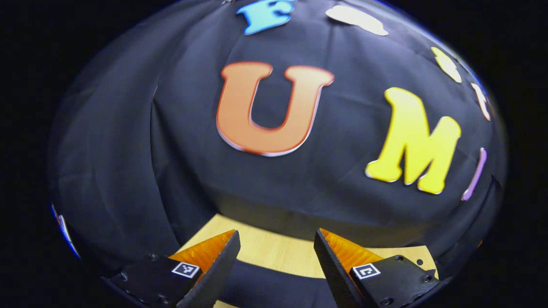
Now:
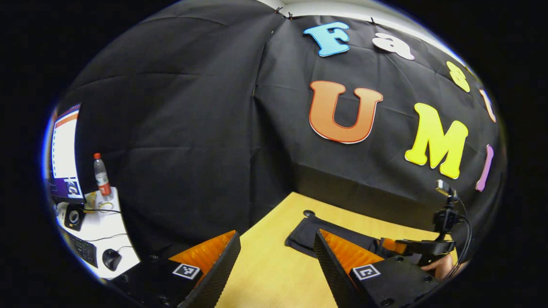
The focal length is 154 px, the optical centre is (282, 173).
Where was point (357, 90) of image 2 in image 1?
[290, 70]
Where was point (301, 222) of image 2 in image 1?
hidden
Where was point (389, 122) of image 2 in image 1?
[342, 117]
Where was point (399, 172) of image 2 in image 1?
[356, 193]
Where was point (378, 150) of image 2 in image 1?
[323, 164]
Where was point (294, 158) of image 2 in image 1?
[204, 178]
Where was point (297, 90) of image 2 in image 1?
[203, 81]
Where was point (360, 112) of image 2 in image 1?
[292, 103]
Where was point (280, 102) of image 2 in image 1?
[181, 101]
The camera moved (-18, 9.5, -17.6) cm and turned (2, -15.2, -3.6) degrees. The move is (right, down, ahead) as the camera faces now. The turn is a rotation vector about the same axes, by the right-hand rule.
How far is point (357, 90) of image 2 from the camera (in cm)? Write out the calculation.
In image 1: (290, 70)
Lens distortion: too large to triangulate
Depth ≈ 47.8 cm
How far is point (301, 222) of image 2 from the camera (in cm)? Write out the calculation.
In image 1: hidden, so can't triangulate
Depth ≈ 55.6 cm
